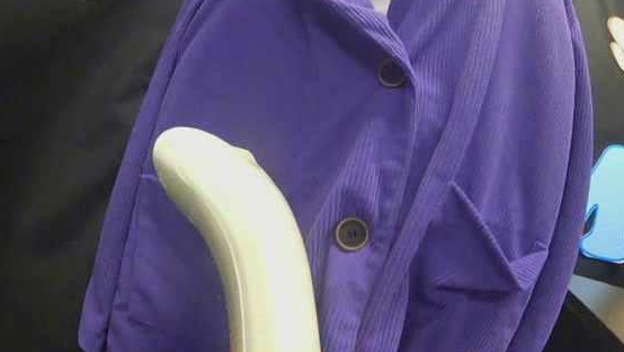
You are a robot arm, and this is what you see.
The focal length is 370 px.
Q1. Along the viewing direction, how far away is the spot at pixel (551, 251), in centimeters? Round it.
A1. 23

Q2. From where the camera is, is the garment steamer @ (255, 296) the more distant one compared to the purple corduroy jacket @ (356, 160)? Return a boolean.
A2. false

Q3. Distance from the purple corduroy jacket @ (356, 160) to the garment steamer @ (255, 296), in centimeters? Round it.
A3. 14

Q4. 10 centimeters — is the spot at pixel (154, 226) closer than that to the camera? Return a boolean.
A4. false

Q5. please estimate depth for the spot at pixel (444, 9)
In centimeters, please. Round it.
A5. 24

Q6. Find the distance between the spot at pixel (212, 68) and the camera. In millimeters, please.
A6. 264

